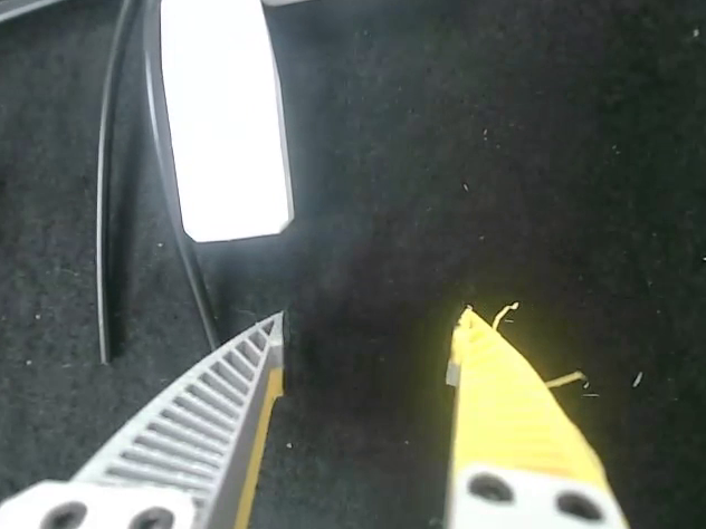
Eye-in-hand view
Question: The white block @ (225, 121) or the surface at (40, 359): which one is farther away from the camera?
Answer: surface at (40, 359)

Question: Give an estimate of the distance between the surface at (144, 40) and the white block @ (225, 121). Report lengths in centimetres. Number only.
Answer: 2.2

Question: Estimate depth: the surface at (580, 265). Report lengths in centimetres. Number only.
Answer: 13.3

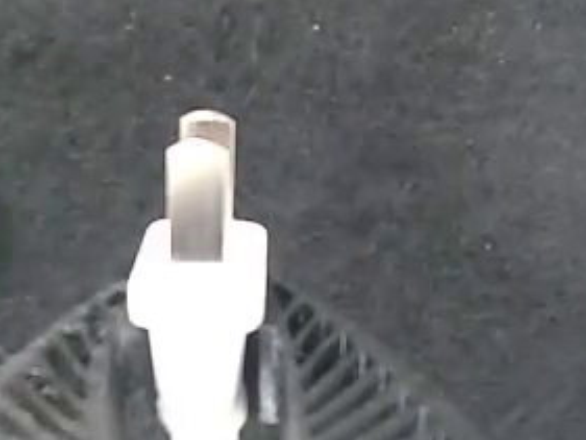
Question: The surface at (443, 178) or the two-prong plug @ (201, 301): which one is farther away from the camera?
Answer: surface at (443, 178)

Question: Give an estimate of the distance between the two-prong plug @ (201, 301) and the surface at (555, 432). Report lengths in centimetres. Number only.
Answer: 7.8

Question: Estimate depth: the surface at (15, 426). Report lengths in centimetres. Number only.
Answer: 9.7

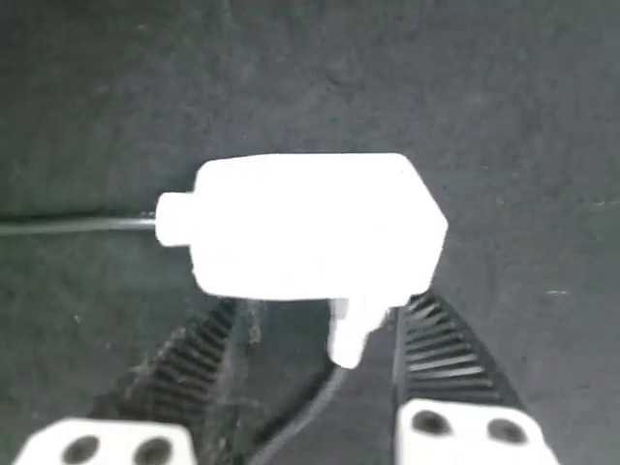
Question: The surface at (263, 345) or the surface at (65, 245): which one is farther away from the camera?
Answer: surface at (263, 345)

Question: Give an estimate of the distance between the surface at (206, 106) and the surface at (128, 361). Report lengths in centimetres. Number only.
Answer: 7.6

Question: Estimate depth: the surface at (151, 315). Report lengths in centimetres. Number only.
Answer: 12.0

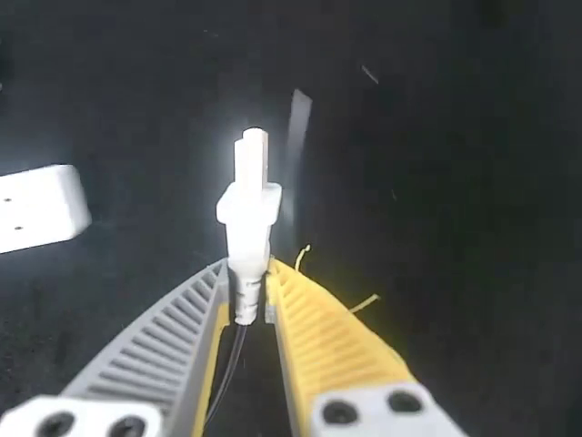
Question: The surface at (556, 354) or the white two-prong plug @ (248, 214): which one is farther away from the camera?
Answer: surface at (556, 354)

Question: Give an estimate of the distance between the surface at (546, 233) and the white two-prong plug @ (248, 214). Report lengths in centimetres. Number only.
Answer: 19.4

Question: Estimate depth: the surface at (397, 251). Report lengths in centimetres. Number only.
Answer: 21.9

